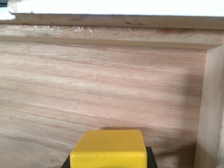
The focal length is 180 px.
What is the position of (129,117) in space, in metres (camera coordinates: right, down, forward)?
(0.017, 0.034, 0.185)

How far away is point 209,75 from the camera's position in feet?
0.512

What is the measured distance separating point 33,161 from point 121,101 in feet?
0.418

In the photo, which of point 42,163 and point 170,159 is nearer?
point 170,159

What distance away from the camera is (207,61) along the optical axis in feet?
0.530

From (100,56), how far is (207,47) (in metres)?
0.097

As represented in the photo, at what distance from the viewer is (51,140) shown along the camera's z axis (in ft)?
0.668

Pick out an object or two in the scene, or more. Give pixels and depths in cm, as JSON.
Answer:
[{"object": "small yellow block", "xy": [108, 167], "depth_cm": 11.0}]

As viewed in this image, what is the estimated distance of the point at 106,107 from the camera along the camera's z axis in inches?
7.39

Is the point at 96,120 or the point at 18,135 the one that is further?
the point at 18,135

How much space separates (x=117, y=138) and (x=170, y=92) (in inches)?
2.88

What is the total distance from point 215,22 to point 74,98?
14.0cm

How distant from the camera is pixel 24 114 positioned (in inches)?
8.12

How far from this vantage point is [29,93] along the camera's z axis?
0.202 m

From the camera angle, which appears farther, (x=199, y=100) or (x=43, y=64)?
(x=43, y=64)

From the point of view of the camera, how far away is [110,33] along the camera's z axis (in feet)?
0.489

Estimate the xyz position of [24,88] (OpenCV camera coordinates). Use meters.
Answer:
(-0.094, 0.005, 0.202)

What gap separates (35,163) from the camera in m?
0.212
